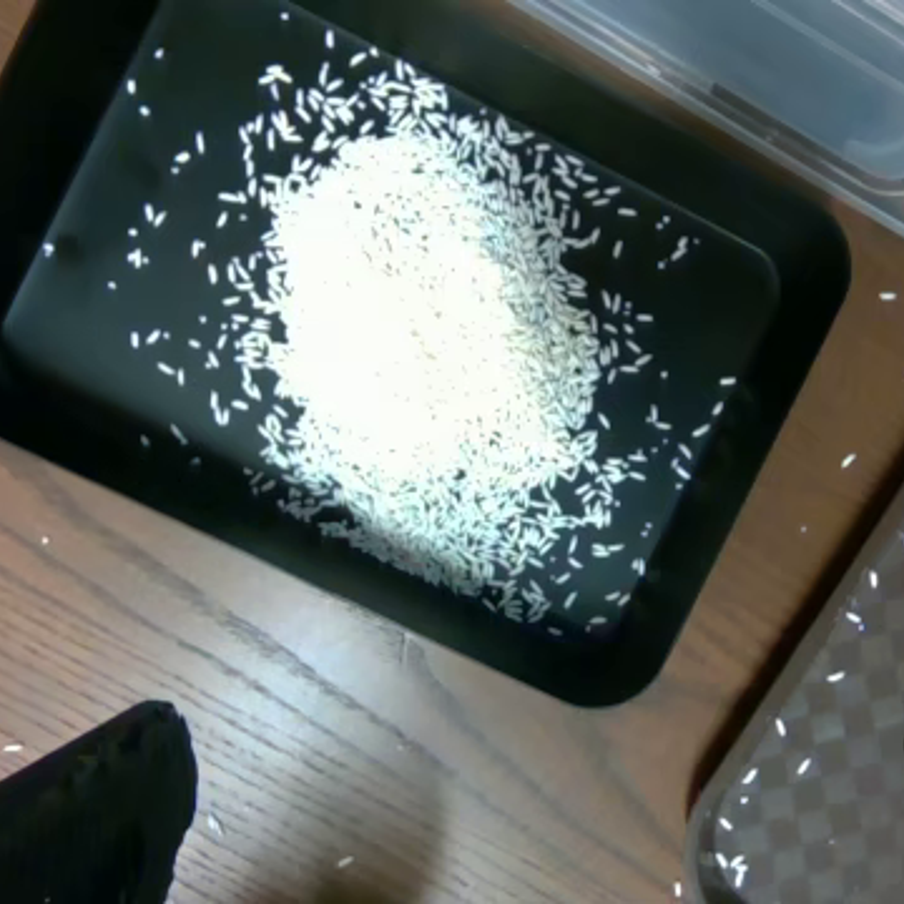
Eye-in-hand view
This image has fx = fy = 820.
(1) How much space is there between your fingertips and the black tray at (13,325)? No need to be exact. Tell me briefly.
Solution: Around 28 cm, I'd say.
